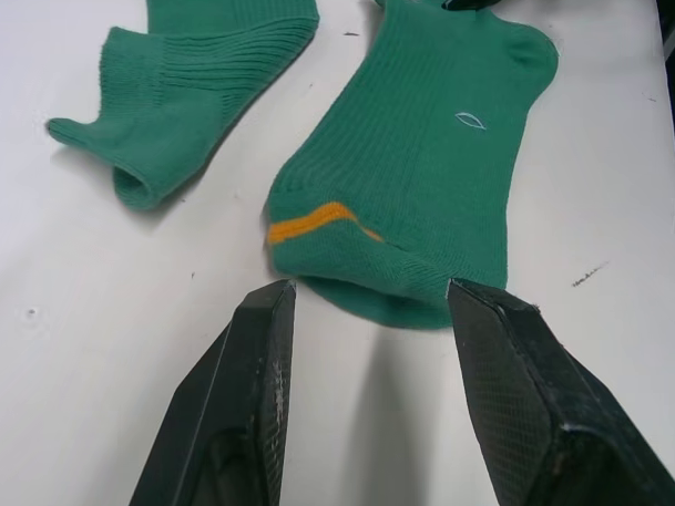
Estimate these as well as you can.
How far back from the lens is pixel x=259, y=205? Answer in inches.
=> It's about 6.1 inches away.
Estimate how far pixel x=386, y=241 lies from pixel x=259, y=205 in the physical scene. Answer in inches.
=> Roughly 2.0 inches.
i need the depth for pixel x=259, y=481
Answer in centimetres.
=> Looks like 6.1 centimetres.
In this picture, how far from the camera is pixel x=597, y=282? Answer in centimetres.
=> Maybe 15.2 centimetres.
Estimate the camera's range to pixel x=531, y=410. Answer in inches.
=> Estimated at 2.4 inches.
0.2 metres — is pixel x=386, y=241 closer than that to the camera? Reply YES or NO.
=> YES
